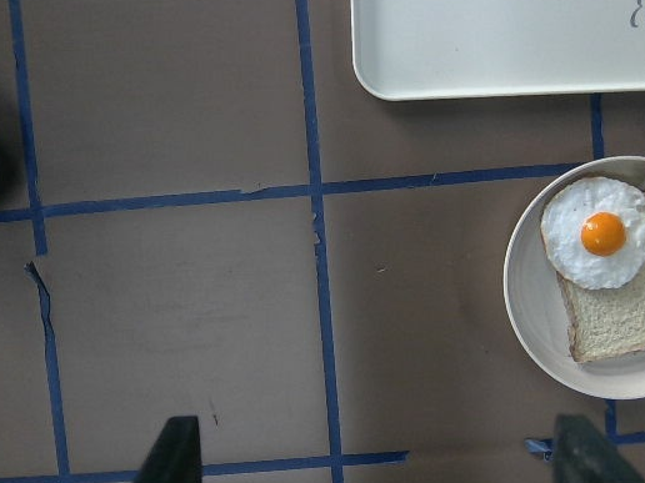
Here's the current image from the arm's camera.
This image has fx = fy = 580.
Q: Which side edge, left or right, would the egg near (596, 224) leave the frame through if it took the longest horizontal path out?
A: left
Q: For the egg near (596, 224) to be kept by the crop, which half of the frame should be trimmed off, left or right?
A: left
